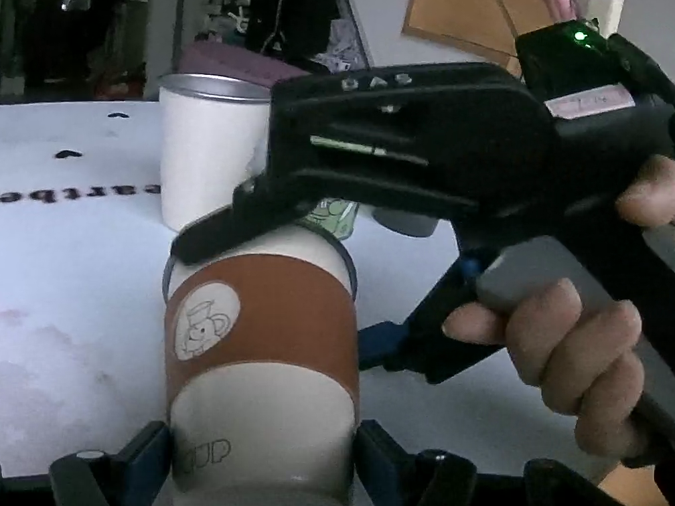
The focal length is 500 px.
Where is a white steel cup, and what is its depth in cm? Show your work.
Location: (258, 324)
Opposite edges: (167, 388), (357, 383)
Size in the image = √((357 - 167)² + (388 - 383)²) = 190 px
Real size ≈ 5.5 cm
Distance = focal length × real size / size in the image = 500 × 5.5 / 190 = 14.5 cm
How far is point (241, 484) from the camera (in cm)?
11.7
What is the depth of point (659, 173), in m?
0.11
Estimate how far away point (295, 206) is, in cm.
14.6
